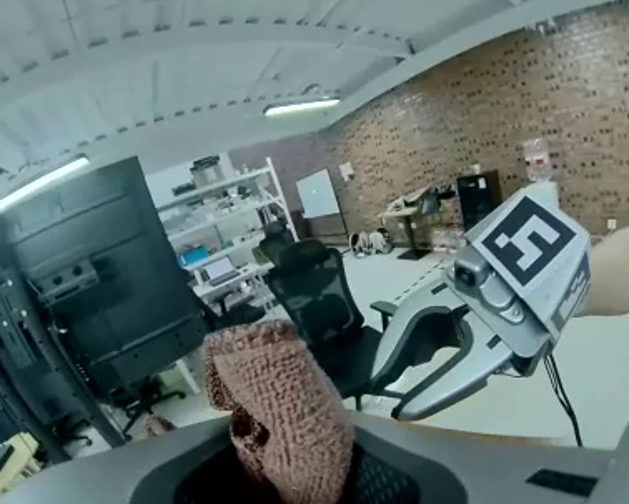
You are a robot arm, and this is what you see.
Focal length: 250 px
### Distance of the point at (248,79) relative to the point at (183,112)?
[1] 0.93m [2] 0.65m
1

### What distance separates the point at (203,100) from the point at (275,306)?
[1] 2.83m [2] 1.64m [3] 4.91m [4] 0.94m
1

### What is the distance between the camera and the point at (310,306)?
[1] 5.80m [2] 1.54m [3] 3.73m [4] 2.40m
2

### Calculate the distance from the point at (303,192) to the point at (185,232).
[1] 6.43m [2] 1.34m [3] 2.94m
3

